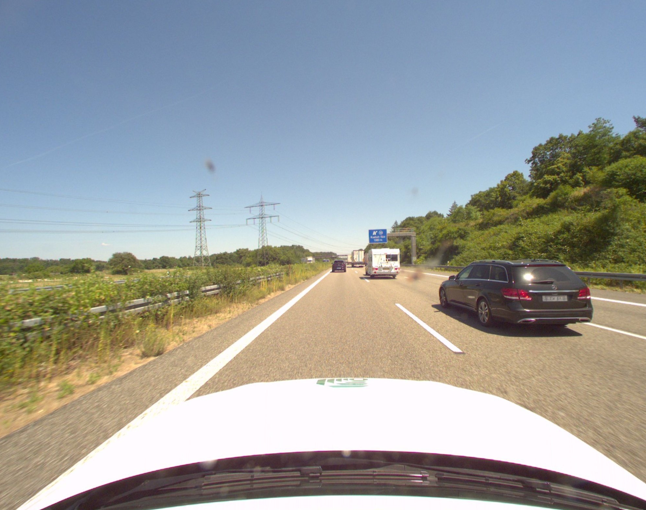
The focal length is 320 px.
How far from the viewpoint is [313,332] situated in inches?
265

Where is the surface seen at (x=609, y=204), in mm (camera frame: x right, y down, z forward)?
(18946, -3314, 19920)

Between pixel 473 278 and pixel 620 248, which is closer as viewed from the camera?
pixel 473 278

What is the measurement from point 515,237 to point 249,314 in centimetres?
3165

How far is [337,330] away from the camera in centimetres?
677

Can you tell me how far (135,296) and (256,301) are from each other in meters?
5.43

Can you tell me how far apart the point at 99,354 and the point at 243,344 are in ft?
7.08

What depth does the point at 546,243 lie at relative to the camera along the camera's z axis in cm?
2617

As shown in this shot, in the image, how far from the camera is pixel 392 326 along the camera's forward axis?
7.23 metres

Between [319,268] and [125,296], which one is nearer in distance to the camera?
[125,296]

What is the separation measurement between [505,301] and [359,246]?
217ft

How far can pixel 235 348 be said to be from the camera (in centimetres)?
559

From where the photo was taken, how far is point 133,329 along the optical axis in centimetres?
640

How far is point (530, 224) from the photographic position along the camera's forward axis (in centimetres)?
3379

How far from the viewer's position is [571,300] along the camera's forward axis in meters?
4.82

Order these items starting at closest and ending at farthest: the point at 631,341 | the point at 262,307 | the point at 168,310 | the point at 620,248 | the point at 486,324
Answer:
the point at 631,341 < the point at 486,324 < the point at 168,310 < the point at 262,307 < the point at 620,248

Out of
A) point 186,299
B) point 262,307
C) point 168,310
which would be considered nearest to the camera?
point 168,310

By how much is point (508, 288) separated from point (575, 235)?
2336cm

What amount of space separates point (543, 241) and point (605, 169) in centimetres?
801

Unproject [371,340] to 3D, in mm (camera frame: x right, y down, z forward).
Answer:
(928, 1603, 5923)

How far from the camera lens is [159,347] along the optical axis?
547cm

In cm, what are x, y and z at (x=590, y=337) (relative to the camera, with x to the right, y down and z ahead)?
(505, 153, 568)

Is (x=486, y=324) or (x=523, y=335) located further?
(x=486, y=324)
